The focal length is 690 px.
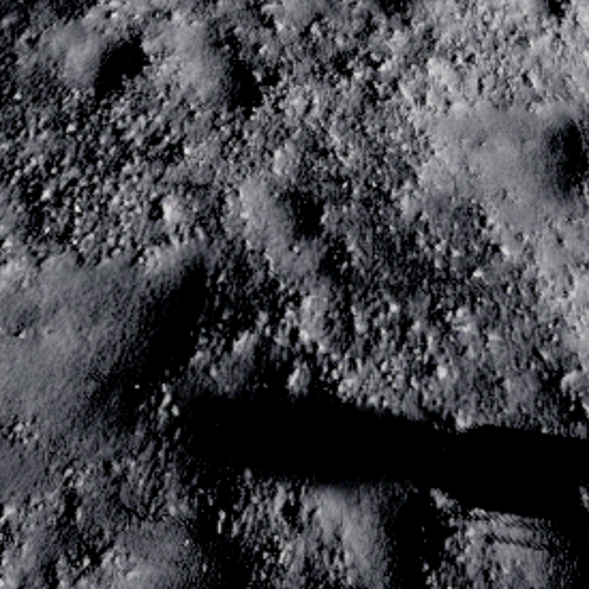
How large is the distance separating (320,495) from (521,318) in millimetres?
2039

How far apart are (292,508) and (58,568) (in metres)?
1.30

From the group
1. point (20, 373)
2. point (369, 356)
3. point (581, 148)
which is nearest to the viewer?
point (20, 373)

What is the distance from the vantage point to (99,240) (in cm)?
471

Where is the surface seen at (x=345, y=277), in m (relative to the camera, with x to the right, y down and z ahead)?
(0.37, -0.15, 5.02)

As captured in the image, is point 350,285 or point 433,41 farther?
point 433,41

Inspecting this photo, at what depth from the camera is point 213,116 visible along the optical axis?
5446 millimetres

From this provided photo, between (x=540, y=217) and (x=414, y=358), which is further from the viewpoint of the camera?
(x=540, y=217)

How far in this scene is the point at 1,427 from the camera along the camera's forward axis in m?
4.01

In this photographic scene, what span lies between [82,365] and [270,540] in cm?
151

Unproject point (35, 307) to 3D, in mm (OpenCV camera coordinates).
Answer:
(-1660, 59, 4377)

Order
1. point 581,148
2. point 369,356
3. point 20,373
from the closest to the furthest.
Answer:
point 20,373, point 369,356, point 581,148

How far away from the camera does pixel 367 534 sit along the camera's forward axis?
4.21 meters

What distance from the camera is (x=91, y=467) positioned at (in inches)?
158

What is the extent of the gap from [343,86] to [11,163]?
9.49 ft

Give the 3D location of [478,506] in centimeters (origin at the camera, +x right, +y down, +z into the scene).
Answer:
(111, 125, 444)

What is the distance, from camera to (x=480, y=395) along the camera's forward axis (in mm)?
4800

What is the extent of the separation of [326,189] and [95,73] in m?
2.11

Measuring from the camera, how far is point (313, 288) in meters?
4.92

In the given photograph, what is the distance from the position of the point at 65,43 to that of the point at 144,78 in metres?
0.73

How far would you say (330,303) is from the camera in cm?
489

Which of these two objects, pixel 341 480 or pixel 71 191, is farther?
pixel 71 191

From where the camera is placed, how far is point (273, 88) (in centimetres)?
575
